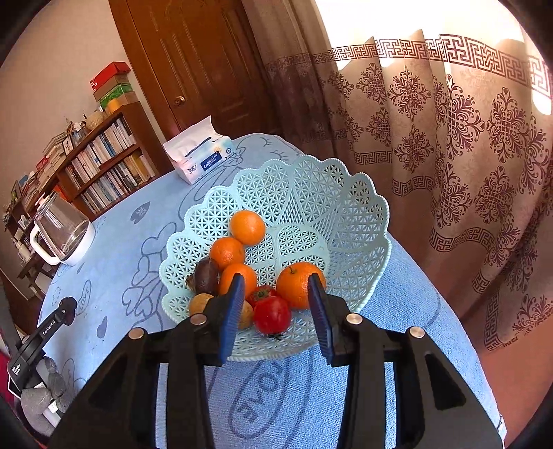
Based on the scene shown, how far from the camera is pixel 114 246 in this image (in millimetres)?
352

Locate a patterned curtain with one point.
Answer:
(467, 155)

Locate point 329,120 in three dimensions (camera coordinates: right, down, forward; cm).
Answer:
(26.6, -51.2, 91.2)

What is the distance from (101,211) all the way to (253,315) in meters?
1.739

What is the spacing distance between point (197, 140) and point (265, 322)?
417mm

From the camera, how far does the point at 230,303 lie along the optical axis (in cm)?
9.0

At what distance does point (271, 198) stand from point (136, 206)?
0.395 meters

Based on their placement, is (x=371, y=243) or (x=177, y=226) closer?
(x=371, y=243)

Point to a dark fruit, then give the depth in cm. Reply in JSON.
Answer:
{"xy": [206, 276], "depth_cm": 16.8}

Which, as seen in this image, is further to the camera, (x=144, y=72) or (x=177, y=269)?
(x=144, y=72)

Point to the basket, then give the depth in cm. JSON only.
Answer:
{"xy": [311, 180], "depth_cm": 23.6}

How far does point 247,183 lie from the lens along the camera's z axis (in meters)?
0.261

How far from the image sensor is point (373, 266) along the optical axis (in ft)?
0.446

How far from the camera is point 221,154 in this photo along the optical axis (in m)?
0.429

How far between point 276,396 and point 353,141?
0.785 meters

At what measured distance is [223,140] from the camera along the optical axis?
1.378 feet

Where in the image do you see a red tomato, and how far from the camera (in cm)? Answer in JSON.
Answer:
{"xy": [272, 314], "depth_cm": 14.0}

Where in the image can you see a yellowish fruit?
(200, 304)

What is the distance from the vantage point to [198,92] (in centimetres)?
108.9

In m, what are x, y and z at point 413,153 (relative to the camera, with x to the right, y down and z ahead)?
(0.383, -0.200, 0.470)

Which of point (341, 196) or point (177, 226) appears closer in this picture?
point (341, 196)

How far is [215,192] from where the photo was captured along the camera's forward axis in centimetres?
25.3
